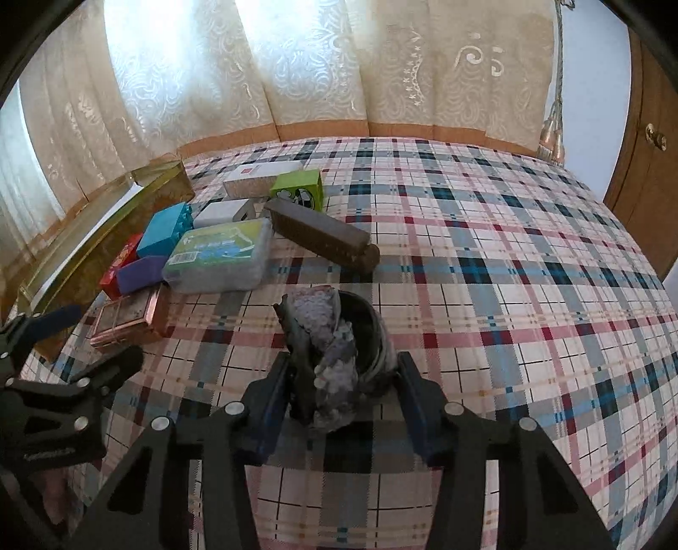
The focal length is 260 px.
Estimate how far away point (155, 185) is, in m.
0.222
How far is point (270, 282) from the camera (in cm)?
17.0
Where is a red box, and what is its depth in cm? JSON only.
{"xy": [128, 254], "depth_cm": 16.5}
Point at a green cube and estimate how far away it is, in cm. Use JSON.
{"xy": [302, 186], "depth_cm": 19.8}
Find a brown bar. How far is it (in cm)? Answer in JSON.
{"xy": [333, 239], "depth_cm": 16.2}
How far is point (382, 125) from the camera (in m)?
0.343
